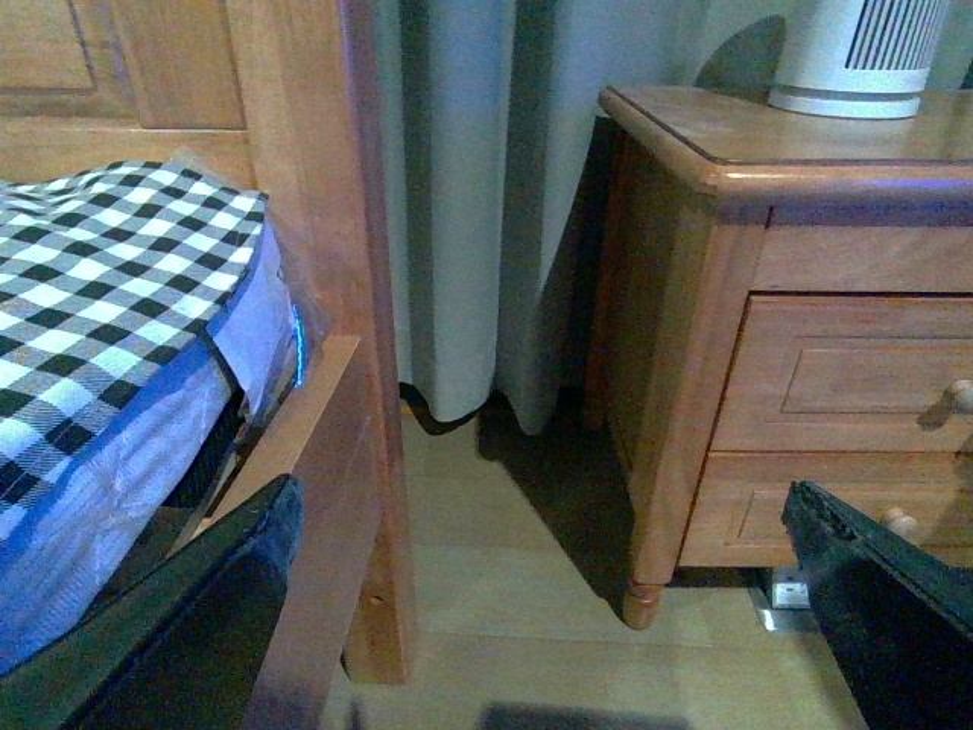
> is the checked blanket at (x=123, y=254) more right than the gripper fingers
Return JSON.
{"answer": false}
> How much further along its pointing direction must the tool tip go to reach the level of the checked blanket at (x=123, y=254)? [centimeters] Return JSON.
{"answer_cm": 17.4}
